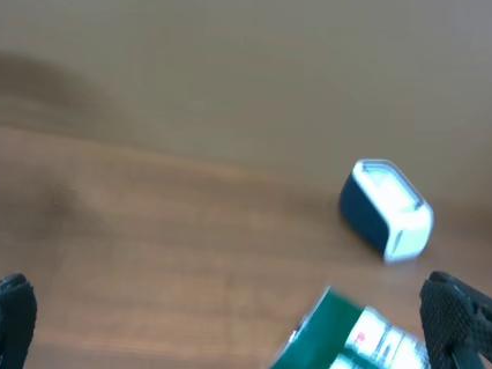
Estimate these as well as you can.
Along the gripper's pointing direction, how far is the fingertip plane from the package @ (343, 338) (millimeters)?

160 mm along the approach axis.

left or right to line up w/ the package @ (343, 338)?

Looks like right.

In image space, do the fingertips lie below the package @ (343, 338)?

No.

